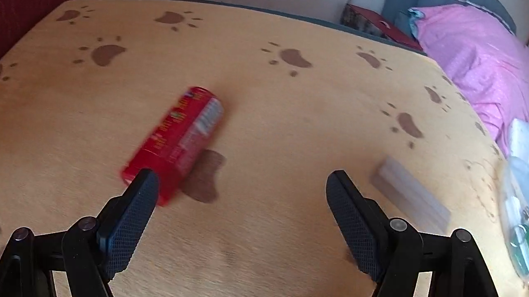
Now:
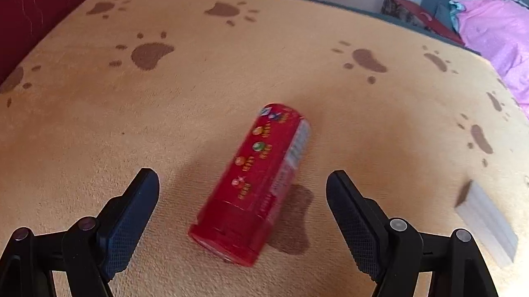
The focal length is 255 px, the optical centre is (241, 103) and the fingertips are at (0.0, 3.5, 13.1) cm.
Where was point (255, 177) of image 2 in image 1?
[170, 135]
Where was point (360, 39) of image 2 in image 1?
[290, 41]
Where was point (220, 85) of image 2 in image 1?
[159, 77]
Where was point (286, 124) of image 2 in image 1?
[200, 100]
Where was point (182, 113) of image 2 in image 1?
[127, 97]
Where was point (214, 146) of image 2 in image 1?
[149, 120]
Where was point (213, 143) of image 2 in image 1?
[148, 118]
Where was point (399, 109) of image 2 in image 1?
[318, 97]
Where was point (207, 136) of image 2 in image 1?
[144, 113]
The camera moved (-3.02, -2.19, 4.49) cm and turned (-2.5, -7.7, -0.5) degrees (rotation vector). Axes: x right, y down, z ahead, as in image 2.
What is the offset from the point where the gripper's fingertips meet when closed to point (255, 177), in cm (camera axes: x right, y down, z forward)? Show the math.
Same point in image 1: (170, 135)
Lens distortion: small
Without the rotation = (170, 135) rotated by (2.5, 7.7, 0.5) degrees = (206, 123)
Shift in y = 123 - 177 = -54 px
Pixels from centre = 123 - 103 = 20 px
Depth = (focal length × move down - pixels from centre × move ahead) / shift = (255 × (-2.19) - 20 × 4.49) / (-54) = (-558.45 - 89.8) / (-54) = -648.25 / (-54) = 12.0 cm
Right of the camera = (x - centre x) × depth / focal length = (255 - 241) × 12.0 / 255 = 0.7 cm
Down from the camera = (y - centre y) × depth / focal length = (177 - 103) × 12.0 / 255 = 3.5 cm
From the fingertips = (right, down, depth) - fingertips = (0.7, 3.5, 12.0) - (0.0, 3.5, 13.1) = (0.7, 0.0, -1.1) cm
Between the fingers? yes
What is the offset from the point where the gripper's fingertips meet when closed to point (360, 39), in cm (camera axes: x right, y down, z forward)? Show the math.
Same point in image 1: (290, 41)
Lens distortion: too large to triangulate
Depth by eye ≈ 28.2 cm
Right of the camera ≈ 14.6 cm
Down from the camera ≈ -7.8 cm
From the fingertips = (right, down, depth) - fingertips = (14.6, -7.8, 28.2) - (0.0, 3.5, 13.1) = (14.6, -11.3, 15.1) cm
Between the fingers? no
